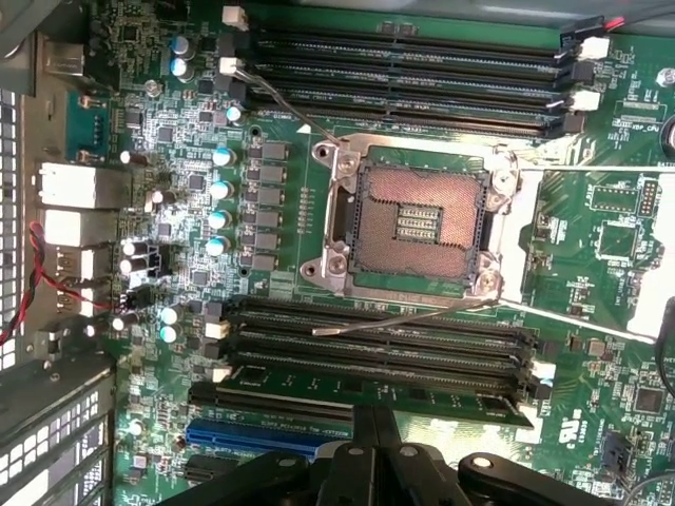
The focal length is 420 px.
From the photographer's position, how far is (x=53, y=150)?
0.180 m

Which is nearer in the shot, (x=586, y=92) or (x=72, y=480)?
(x=586, y=92)

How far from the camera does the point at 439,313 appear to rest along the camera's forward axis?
198 mm

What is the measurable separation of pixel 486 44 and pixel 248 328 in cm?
16.9

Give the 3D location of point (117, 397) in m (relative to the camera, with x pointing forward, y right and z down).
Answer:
(0.216, -0.115, 0.074)

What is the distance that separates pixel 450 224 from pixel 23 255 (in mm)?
185

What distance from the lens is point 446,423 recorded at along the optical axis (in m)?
0.206

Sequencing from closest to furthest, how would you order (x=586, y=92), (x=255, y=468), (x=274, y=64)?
(x=255, y=468)
(x=586, y=92)
(x=274, y=64)

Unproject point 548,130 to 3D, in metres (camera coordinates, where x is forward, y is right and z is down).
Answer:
(0.181, 0.093, -0.056)

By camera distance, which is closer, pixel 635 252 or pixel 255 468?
pixel 255 468

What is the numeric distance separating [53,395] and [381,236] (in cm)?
16.0

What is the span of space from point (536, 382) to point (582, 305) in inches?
1.73

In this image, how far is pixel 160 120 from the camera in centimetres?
19.7

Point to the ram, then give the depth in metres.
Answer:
(359, 383), 0.197 metres

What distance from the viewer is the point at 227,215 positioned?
0.643 ft

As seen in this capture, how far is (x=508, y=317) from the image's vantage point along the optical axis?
19.8cm

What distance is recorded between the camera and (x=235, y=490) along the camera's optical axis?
8.6cm

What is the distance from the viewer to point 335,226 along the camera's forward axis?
0.196 metres

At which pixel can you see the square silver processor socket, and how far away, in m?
(413, 221), 0.194 m
